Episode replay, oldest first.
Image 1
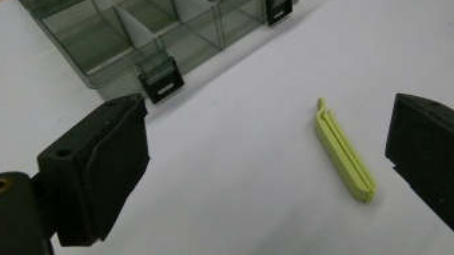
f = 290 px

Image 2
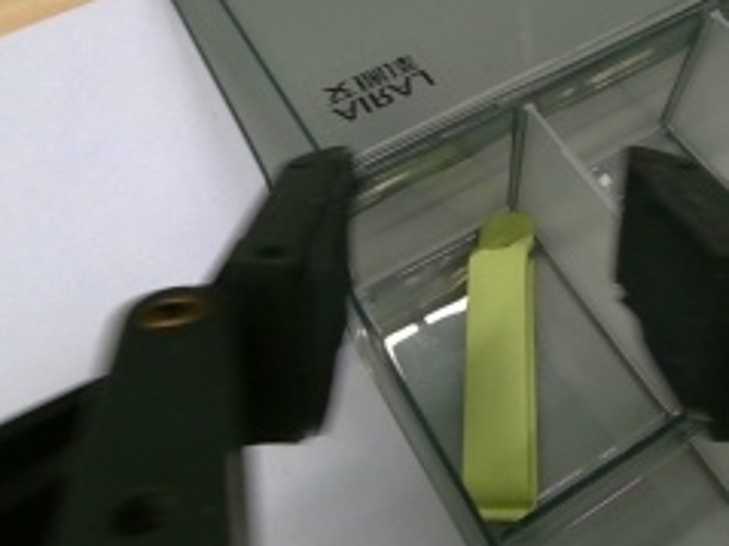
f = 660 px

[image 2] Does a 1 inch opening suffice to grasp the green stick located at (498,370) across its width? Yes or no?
yes
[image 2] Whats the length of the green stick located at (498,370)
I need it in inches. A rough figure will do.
It's 3 inches long.
